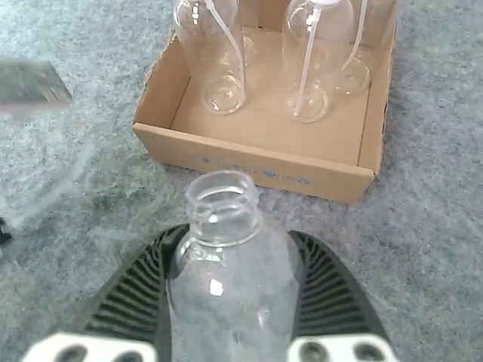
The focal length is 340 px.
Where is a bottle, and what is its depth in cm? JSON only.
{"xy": [235, 268], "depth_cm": 11.0}
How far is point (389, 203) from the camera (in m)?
0.250
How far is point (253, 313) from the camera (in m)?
0.109
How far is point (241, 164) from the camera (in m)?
0.233
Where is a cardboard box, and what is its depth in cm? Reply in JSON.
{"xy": [348, 133], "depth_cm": 27.3}
